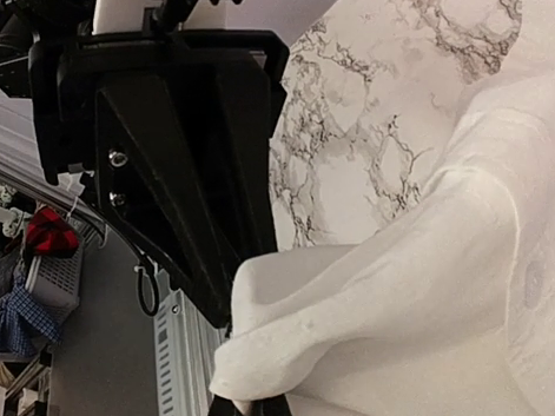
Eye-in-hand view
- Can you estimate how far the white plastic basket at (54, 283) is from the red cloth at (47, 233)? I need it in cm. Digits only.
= 8.9
